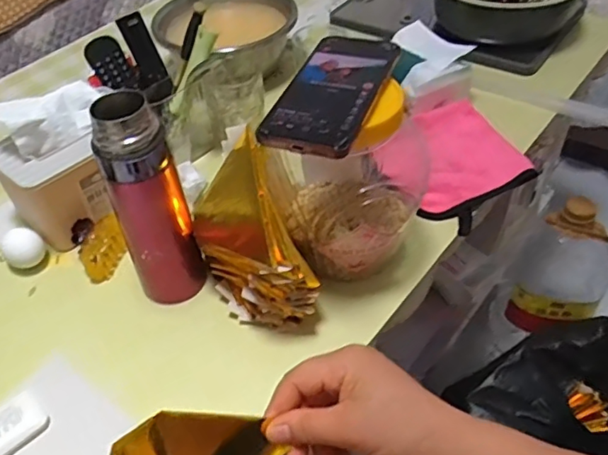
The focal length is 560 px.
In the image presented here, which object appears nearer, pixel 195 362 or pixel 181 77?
pixel 195 362

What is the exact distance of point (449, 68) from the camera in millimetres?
707

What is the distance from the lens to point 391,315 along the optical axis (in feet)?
1.876

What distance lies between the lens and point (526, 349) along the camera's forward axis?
845 millimetres

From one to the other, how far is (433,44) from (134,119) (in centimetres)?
46.0

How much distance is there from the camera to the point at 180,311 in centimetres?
56.6

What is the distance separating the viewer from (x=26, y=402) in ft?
1.588

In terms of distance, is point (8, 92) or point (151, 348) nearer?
point (151, 348)

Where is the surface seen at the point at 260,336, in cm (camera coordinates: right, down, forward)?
(-4.1, 10.4, 53.3)

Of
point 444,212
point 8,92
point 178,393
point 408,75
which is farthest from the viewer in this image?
point 8,92

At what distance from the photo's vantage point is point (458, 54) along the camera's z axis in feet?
2.362

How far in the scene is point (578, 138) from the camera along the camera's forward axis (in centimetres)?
138.1

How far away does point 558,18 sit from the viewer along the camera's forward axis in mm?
806

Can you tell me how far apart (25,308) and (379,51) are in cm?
44.3

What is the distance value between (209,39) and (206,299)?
0.313 m

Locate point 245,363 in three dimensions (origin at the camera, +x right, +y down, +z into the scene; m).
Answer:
(-0.055, 0.128, 0.526)

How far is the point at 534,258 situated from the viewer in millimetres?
986

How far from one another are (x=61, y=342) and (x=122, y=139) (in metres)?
0.242

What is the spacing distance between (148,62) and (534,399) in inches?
27.57

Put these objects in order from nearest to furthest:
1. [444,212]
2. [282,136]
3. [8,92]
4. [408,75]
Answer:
[282,136] → [444,212] → [408,75] → [8,92]

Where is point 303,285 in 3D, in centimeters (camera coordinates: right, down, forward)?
(-0.1, 5.3, 51.0)

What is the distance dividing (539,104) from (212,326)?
531 millimetres

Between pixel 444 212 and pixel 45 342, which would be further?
pixel 444 212
